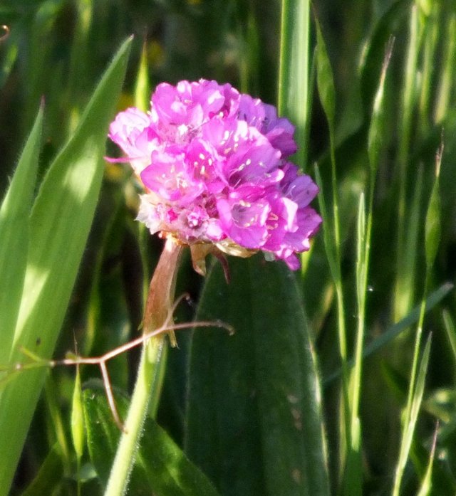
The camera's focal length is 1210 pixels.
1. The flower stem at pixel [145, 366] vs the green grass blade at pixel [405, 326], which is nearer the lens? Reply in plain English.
the flower stem
